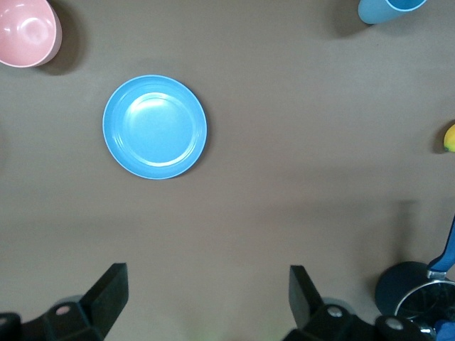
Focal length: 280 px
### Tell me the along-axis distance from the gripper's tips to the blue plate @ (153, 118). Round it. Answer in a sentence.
Counting only the direction the gripper points, the blue plate @ (153, 118) is ahead of the jaw tips by 39 cm.

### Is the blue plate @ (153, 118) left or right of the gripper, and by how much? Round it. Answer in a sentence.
The sideways correction needed to align the end effector with the blue plate @ (153, 118) is 13 cm left.

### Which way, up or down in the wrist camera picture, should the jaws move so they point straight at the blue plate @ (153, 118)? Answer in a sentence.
In the camera picture, the jaws need to travel toward the blue plate @ (153, 118) by going up.

